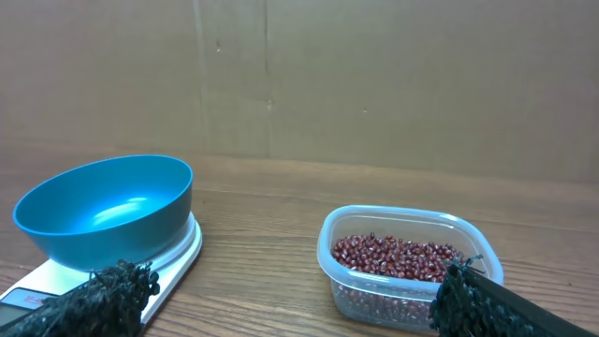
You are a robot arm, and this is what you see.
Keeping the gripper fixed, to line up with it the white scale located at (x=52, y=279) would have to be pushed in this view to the right.
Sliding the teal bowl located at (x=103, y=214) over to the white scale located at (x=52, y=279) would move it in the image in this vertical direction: down.
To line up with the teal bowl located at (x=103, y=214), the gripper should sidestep left.
